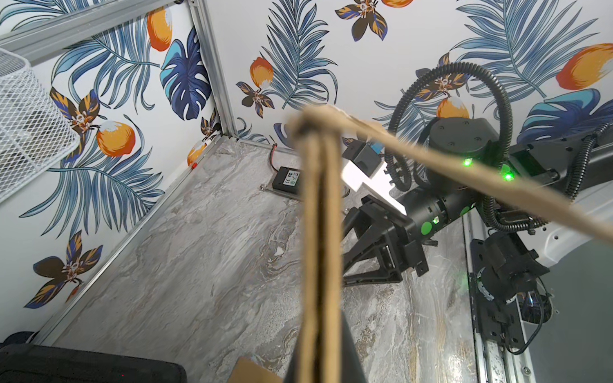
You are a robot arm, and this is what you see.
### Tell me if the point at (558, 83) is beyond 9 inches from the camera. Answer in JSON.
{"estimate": true}

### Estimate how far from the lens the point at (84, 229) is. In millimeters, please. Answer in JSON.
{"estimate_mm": 578}

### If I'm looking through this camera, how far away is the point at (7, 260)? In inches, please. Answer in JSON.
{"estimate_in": 18.2}

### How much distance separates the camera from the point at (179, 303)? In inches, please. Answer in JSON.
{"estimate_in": 21.9}

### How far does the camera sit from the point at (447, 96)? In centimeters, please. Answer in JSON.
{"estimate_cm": 61.2}

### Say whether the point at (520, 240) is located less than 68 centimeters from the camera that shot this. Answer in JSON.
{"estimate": true}

